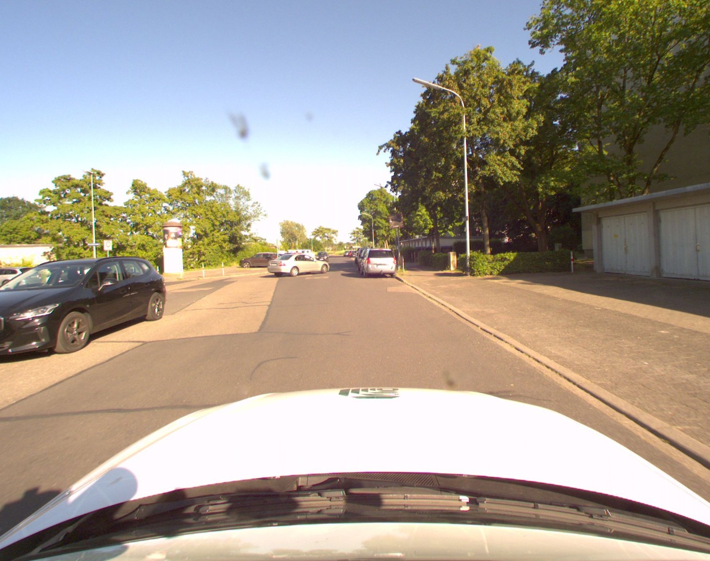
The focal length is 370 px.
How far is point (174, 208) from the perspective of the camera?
3669cm

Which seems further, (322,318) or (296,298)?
(296,298)

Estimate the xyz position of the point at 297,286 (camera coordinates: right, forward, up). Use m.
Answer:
(-2.21, 14.24, -0.22)

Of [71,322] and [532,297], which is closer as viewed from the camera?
[71,322]

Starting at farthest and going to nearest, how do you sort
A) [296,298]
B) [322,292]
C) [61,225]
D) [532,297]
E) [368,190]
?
[368,190], [61,225], [322,292], [296,298], [532,297]

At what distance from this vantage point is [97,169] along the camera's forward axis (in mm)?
31889

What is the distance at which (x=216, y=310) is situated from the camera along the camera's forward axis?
944cm

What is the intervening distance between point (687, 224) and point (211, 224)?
37.6 m

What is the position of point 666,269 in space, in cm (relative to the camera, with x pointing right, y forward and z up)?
(1043, 1198, 35)

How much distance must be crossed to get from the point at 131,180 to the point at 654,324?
39.8 meters

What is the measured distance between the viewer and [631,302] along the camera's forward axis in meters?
7.61

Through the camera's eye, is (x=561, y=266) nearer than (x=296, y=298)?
No

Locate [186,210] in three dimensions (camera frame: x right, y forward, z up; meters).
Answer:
(-17.01, 36.75, 7.04)

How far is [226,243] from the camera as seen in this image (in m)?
39.6

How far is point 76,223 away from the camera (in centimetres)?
3073

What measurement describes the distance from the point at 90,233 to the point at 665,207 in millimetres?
38034

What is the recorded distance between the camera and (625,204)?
527 inches

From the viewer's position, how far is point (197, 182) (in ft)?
120

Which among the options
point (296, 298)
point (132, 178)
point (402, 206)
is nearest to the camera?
point (296, 298)

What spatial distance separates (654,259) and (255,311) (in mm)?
13153

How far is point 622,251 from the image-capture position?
1392 cm

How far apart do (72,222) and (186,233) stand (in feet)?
29.1

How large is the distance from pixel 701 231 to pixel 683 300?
16.3 feet
